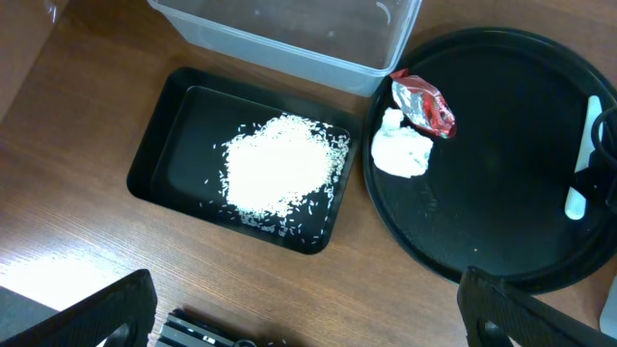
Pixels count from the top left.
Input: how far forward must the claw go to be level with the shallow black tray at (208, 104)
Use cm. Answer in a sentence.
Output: In the gripper's forward direction, the gap from the tips to the shallow black tray at (208, 104) measures 37.6 centimeters.
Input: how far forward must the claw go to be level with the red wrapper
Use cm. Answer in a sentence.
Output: In the gripper's forward direction, the gap from the tips to the red wrapper measures 33.9 centimeters.
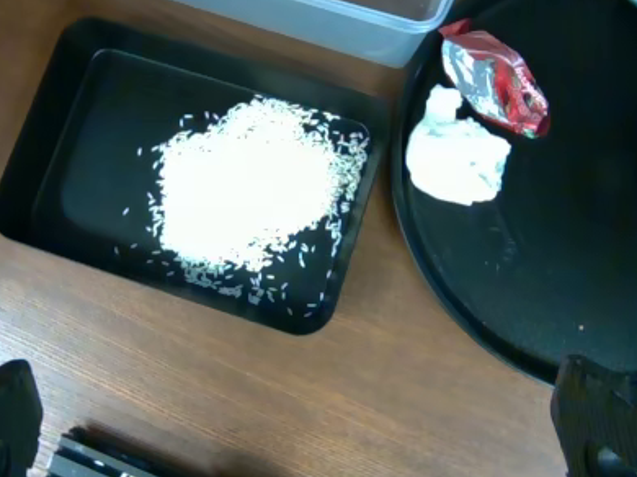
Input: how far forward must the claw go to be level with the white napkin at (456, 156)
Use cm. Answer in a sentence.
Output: In the gripper's forward direction, the gap from the tips to the white napkin at (456, 156) measures 30.4 centimeters.
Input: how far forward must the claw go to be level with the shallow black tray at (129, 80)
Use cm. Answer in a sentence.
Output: In the gripper's forward direction, the gap from the tips to the shallow black tray at (129, 80) measures 37.6 centimeters.
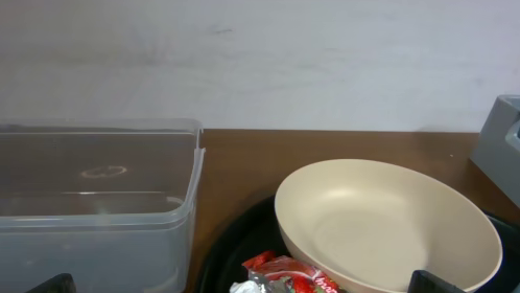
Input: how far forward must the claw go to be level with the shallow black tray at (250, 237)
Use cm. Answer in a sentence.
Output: In the gripper's forward direction, the gap from the tips to the shallow black tray at (250, 237) measures 22.1 centimeters.
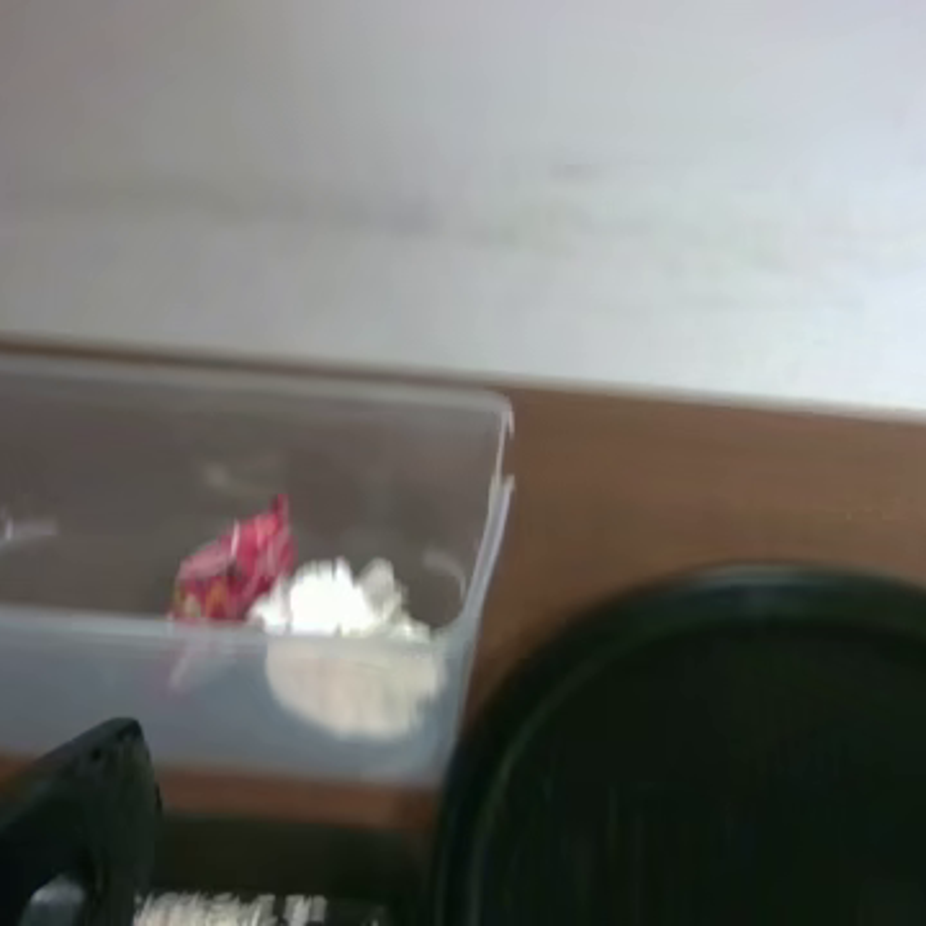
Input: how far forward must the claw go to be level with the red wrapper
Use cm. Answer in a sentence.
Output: In the gripper's forward direction, the gap from the tips to the red wrapper measures 27.6 centimeters.
